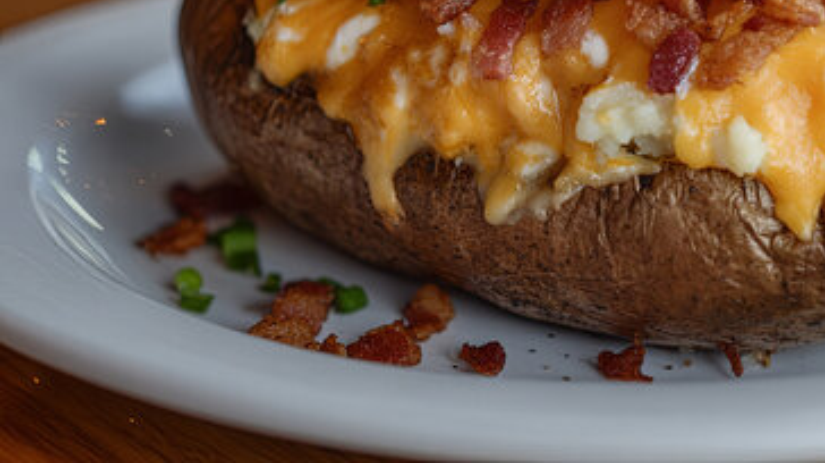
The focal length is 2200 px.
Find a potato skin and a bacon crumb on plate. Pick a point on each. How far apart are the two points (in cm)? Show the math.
Potato skin: at (628, 225), depth ~ 31.7 cm
Bacon crumb on plate: at (295, 314), depth ~ 33.8 cm
Difference across the image ~ 5.3 cm
Depth difference = 33.8 - 31.7 = 2.1 cm
Total distance = sqrt(difference across the image**2 + depth difference**2) = sqrt(5.3**2 + 2.1**2) = 5.7 cm
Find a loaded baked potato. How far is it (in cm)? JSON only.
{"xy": [631, 62], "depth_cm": 31.6}
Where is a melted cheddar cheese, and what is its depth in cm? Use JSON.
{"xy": [617, 107], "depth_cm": 31.4}
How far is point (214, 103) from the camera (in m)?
0.366
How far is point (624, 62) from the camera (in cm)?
31.7
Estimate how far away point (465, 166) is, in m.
0.331
